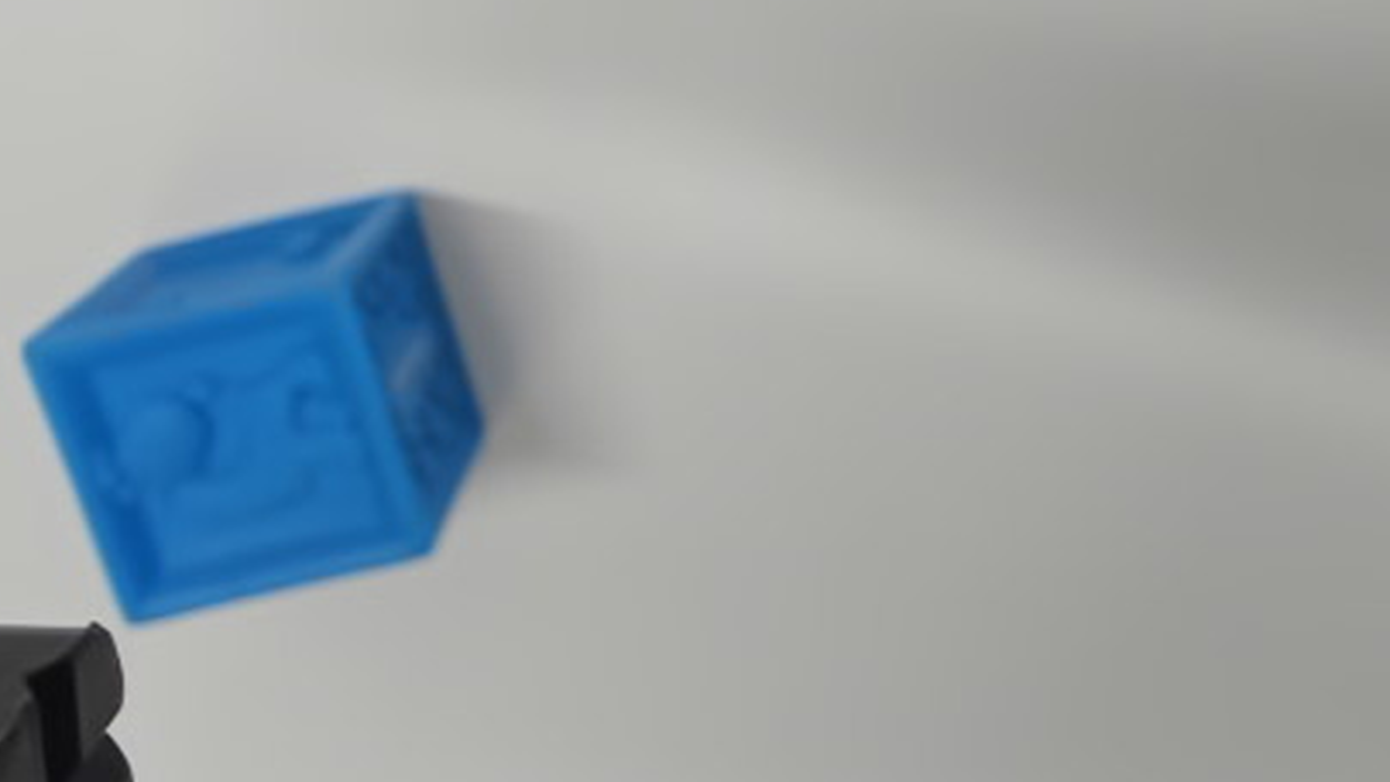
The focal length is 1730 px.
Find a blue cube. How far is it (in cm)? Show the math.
Position in the image: (262, 409)
Opposite edges: (66, 456), (462, 357)
Span in pixels = √((462 - 66)² + (456 - 357)²) = 408 px
Actual span ≈ 7.1 cm
Depth = focal length · actual span / span in pixels = 1730 · 7.1 / 408 = 30.1 cm
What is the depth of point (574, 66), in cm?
32.5
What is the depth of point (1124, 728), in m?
0.366
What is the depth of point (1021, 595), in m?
0.357
